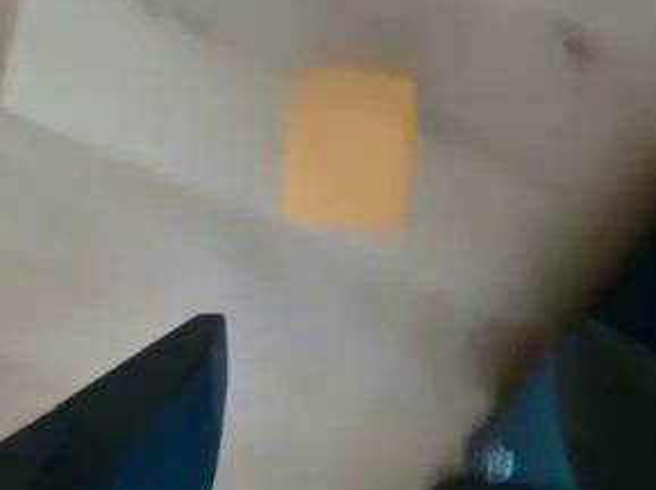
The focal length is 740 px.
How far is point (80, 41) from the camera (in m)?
0.200
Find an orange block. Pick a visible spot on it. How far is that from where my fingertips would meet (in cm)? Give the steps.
Where the fingertips would meet: pixel (395, 346), depth ~ 10.9 cm
Orange block: pixel (346, 148), depth ~ 17.3 cm
Forward = object depth - fingertip depth = 17.3 - 10.9 = 6.4 cm
Right of the fingertips ~ -0.5 cm
Down from the fingertips ~ -3.6 cm
Distance = sqrt(forward**2 + right**2 + down**2) = sqrt(6.4**2 + (-0.5)**2 + (-3.6)**2) = 7.4 cm
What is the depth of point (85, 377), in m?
0.266
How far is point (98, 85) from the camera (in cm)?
20.6
